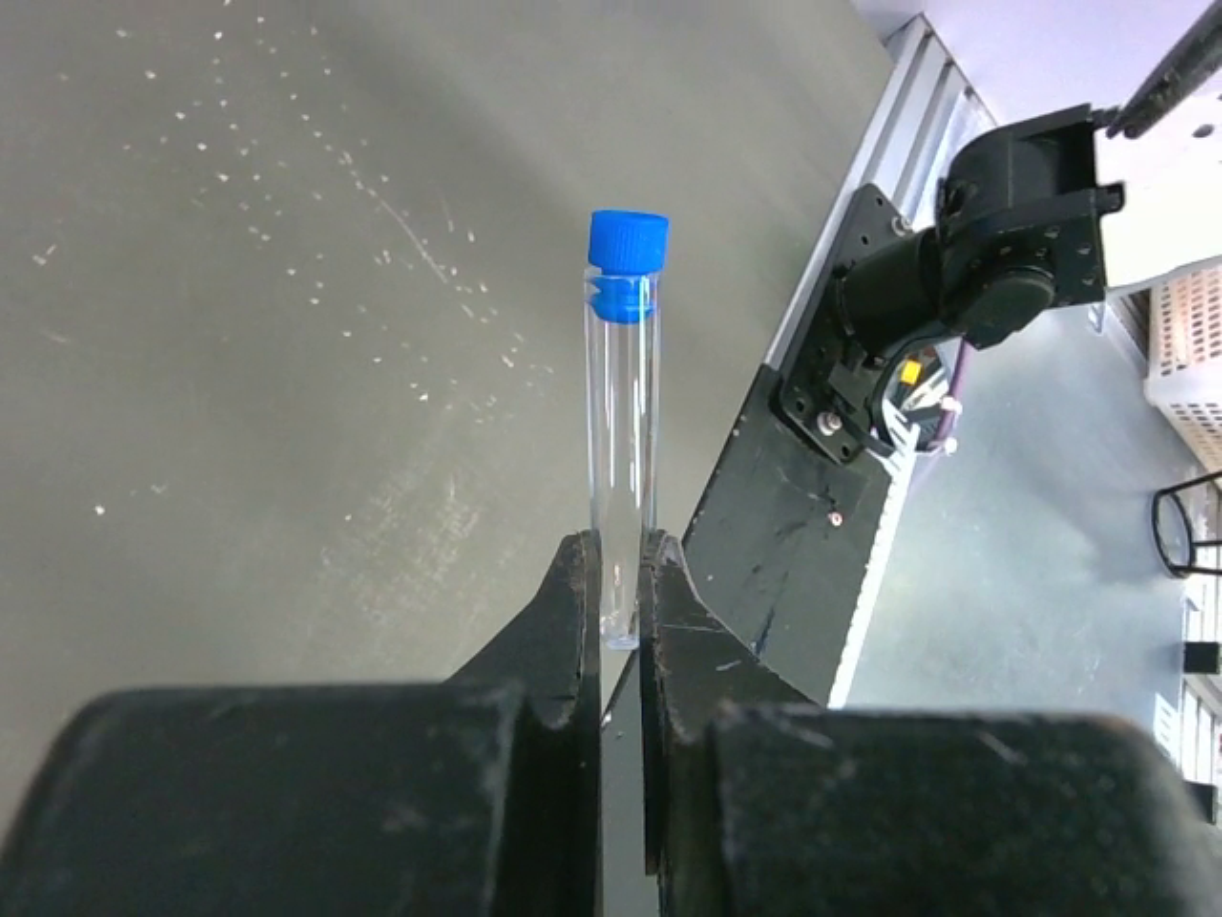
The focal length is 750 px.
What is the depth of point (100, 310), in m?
0.23
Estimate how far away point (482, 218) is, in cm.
31.8
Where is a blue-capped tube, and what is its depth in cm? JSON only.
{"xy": [625, 239], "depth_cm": 11.9}
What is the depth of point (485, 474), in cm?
29.7
